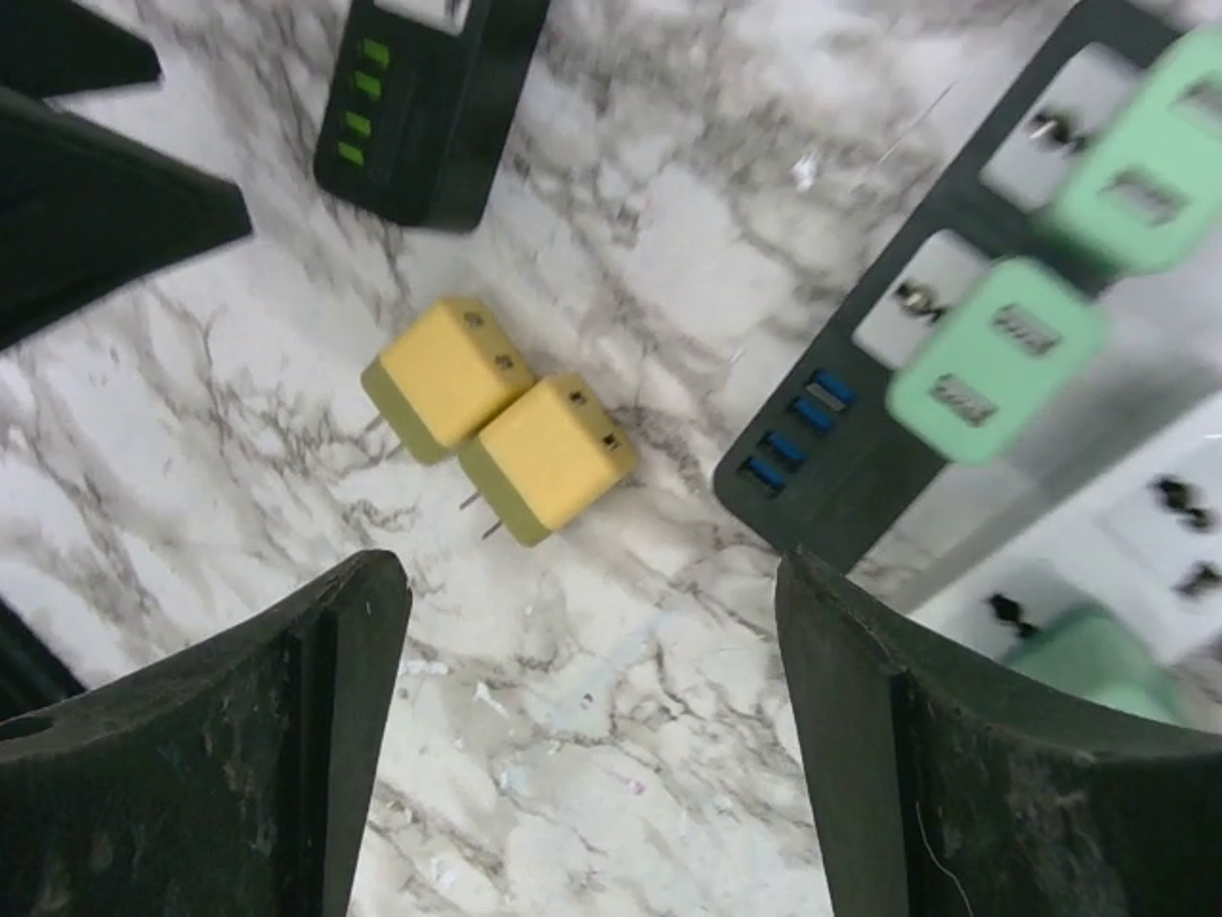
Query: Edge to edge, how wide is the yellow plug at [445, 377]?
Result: Just about 5 cm.
